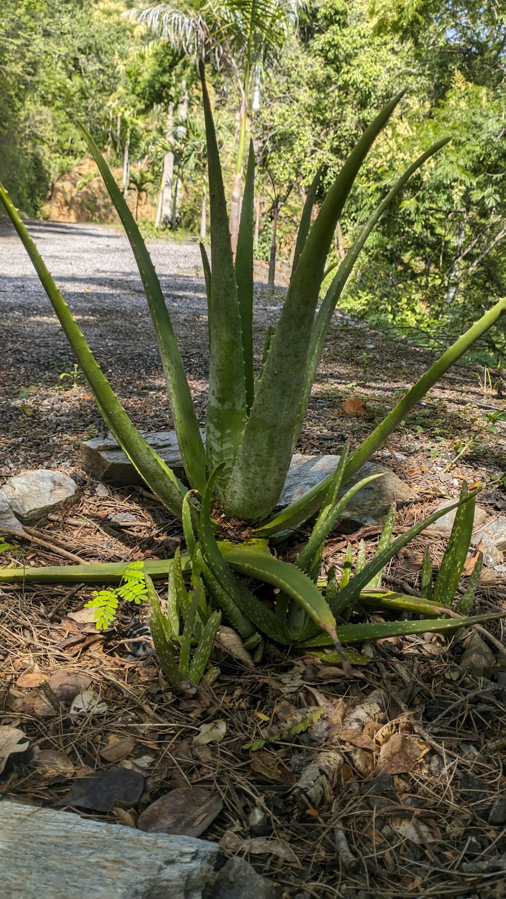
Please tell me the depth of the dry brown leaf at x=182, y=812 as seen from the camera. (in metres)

Approx. 0.656 metres

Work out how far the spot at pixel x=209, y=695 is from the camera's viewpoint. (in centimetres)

Approx. 75.5 centimetres

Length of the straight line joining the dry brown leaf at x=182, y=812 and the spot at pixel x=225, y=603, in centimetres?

Approx. 21.0 centimetres

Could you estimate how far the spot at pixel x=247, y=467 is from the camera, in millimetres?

Approx. 879 millimetres

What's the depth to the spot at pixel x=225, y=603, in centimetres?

Approx. 79.4 centimetres

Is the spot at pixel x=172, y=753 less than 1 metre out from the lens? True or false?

True

